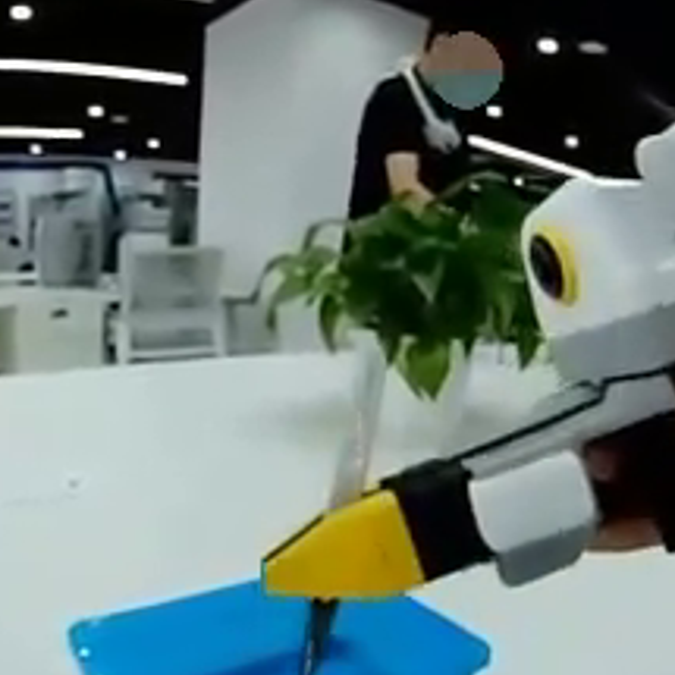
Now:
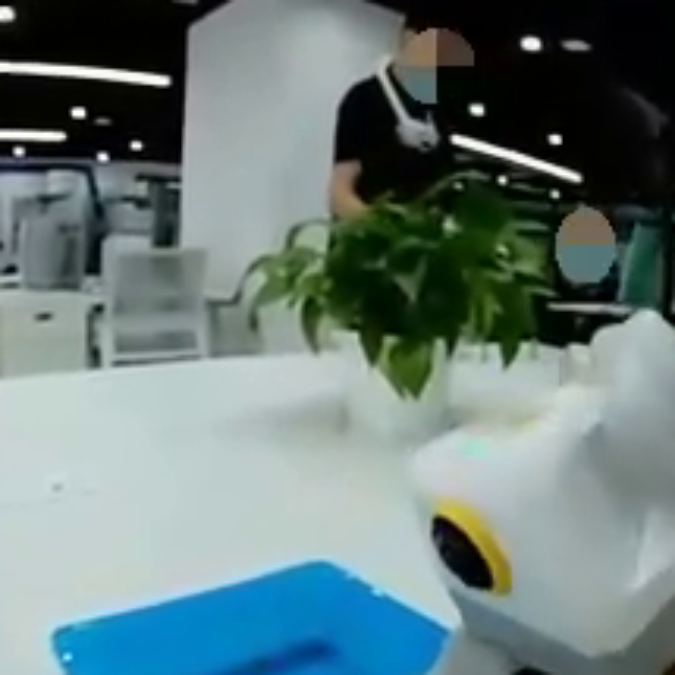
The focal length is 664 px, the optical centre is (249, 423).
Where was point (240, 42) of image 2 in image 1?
[258, 42]
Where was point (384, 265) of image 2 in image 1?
[402, 265]
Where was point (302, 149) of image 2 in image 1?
[322, 148]
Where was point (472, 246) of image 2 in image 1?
[489, 247]
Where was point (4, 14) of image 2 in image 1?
[21, 12]
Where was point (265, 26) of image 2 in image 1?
[283, 26]
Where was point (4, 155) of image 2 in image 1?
[21, 152]
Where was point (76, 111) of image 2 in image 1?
[93, 109]
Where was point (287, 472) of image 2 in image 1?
[303, 471]
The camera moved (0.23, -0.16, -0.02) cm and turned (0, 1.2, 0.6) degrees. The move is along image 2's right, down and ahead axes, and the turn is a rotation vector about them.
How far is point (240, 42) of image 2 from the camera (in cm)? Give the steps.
Same point in image 1: (258, 42)
Lens distortion: too large to triangulate
Depth by eye ≈ 333.0 cm
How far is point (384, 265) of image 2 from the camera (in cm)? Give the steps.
Same point in image 1: (402, 265)
Lens distortion: small
Without the rotation = (402, 265) rotated by (0, -1.2, -0.6) degrees = (386, 264)
Shift in x = 386 - 384 = 2 px, too small to triangulate
Depth by eye ≈ 72.1 cm
